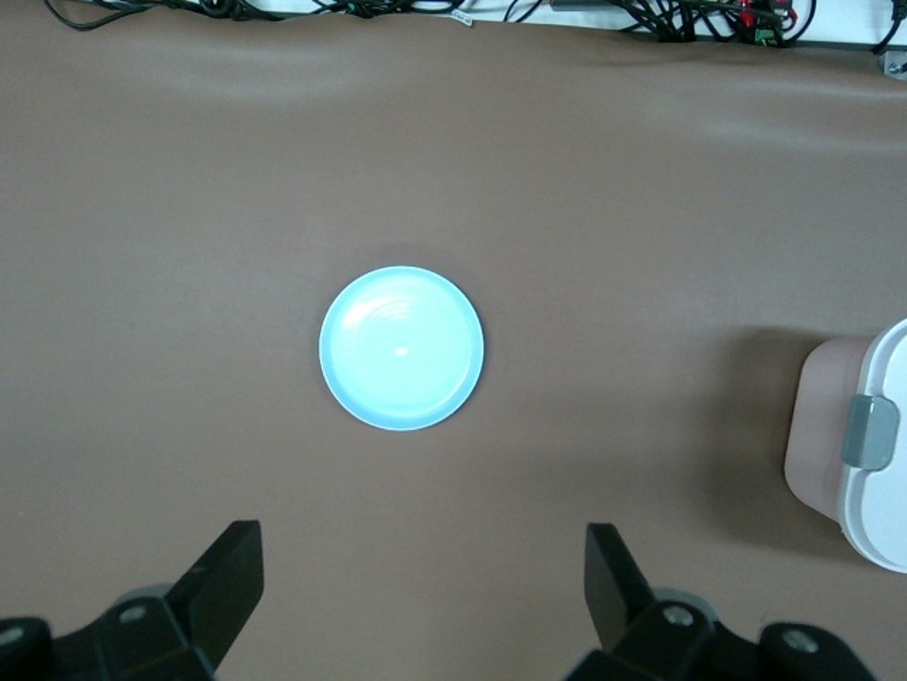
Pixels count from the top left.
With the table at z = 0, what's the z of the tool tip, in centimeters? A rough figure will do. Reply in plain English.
The drop is 47 cm.
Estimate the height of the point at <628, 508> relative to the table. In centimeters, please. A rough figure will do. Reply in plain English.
It's 0 cm up.
